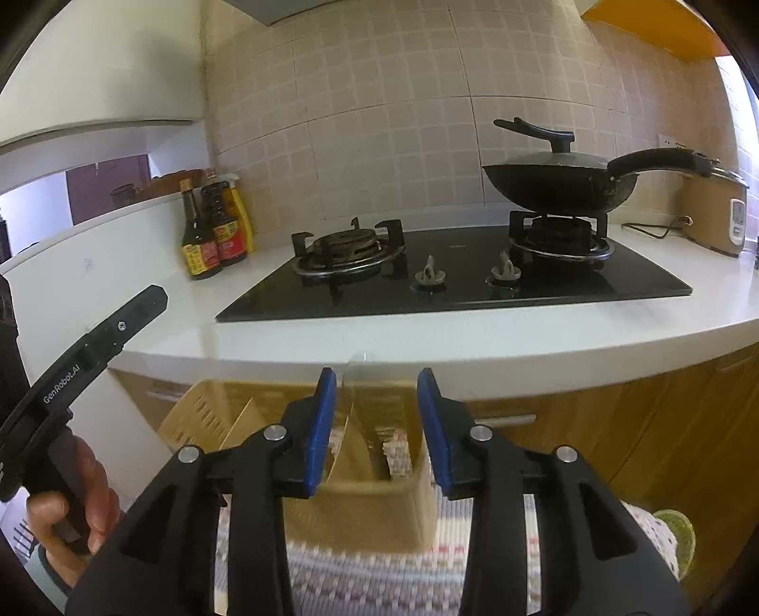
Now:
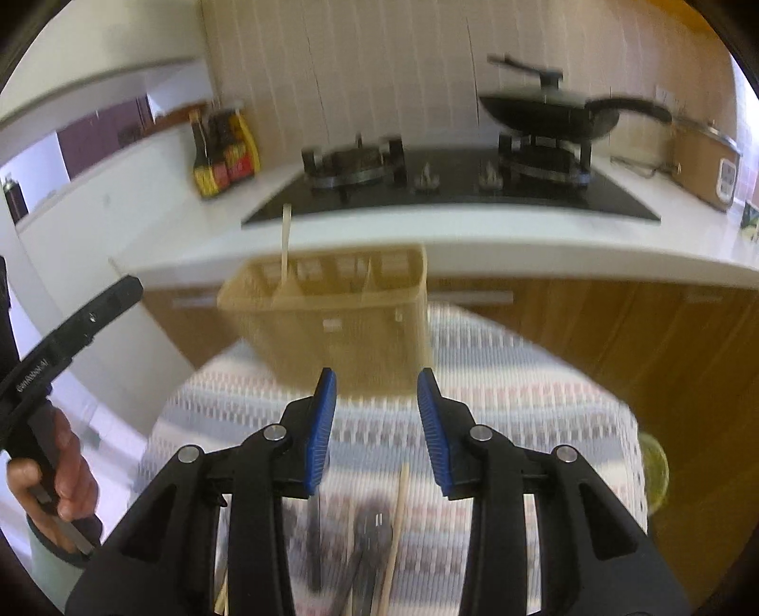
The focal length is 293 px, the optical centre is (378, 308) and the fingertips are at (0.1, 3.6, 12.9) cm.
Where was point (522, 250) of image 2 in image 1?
[549, 366]
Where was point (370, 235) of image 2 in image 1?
[364, 348]
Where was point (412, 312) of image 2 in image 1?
[411, 502]
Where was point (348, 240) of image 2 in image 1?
[338, 355]
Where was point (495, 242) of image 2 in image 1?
[517, 361]
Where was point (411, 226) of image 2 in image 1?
[412, 342]
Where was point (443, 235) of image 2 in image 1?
[452, 355]
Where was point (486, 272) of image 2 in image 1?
[504, 395]
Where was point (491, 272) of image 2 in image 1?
[509, 395]
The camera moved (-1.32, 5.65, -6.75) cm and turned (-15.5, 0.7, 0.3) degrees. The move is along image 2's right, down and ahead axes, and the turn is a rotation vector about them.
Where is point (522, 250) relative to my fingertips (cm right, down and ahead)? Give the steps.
In image 1: (549, 366)
Lens distortion: too large to triangulate
Depth ≈ 30.6 cm
Right of the camera ≈ 16.7 cm
Down from the camera ≈ -6.7 cm
From the fingertips = (right, down, depth) − fingertips = (16.7, -6.7, 30.6) − (0.1, 3.6, 12.9) = (16.6, -10.3, 17.7) cm
Between the fingers? no
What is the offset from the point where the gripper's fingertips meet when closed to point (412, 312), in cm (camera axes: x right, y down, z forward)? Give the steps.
In image 1: (411, 502)
Lens distortion: too large to triangulate
Depth ≈ 21.2 cm
Right of the camera = (x − centre x) × depth ÷ focal length = (412 − 378) × 21.2 ÷ 293 = 2.5 cm
Down from the camera = (y − centre y) × depth ÷ focal length = (312 − 308) × 21.2 ÷ 293 = 0.3 cm
From the fingertips = (right, down, depth) − fingertips = (2.5, 0.3, 21.2) − (0.1, 3.6, 12.9) = (2.4, -3.3, 8.3) cm
Between the fingers? no
